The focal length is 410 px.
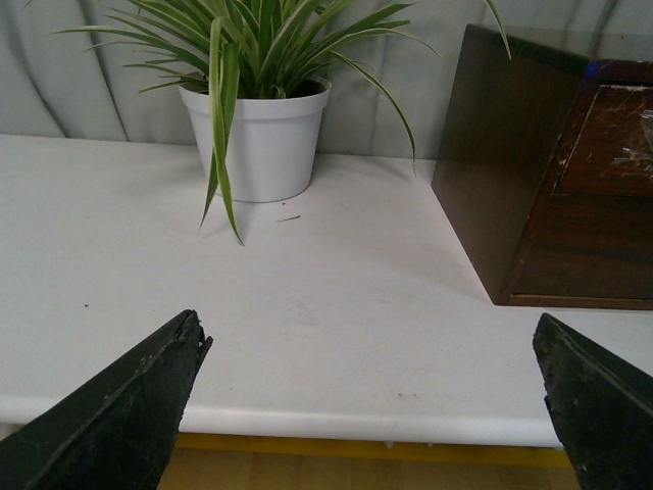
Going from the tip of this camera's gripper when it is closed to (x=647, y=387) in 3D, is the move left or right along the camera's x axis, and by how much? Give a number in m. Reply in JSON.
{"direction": "right", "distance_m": 0.047}

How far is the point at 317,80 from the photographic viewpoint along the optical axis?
0.517 meters

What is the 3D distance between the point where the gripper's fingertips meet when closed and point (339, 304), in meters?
0.264

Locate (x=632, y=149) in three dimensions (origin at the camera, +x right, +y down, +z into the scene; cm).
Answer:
(22.0, -7.3, 29.0)

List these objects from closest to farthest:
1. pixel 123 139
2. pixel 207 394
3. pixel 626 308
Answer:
pixel 207 394 < pixel 626 308 < pixel 123 139

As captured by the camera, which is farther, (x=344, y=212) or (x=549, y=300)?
(x=344, y=212)

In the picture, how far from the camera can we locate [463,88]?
0.468m

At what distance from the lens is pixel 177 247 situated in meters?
0.427

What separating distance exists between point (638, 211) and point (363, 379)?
0.254 meters

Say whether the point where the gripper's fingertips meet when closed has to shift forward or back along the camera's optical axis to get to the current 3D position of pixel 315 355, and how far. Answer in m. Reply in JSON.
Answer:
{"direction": "forward", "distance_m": 0.211}

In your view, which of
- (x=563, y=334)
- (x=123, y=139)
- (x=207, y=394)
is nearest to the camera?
(x=563, y=334)

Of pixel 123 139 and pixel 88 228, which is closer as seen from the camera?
pixel 88 228

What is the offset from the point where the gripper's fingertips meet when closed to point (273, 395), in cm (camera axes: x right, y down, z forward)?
(-4.6, 8.2, 18.0)

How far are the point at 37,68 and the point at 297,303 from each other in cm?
55.4

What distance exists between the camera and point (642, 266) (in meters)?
0.352

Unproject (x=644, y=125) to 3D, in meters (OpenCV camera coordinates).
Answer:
(0.220, -0.087, 0.279)

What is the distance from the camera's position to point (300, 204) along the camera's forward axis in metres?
0.518

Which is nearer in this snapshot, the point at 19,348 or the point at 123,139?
the point at 19,348

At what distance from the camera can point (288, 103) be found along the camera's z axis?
430 millimetres

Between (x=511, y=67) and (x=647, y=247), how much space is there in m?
0.192

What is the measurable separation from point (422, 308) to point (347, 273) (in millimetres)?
83

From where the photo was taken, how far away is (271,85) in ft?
1.531

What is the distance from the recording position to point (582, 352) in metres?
0.082

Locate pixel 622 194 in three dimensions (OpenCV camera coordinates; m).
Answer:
(0.229, -0.043, 0.311)

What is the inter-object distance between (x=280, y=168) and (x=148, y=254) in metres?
0.178

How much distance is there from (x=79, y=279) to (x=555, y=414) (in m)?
0.404

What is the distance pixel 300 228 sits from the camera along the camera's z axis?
471mm
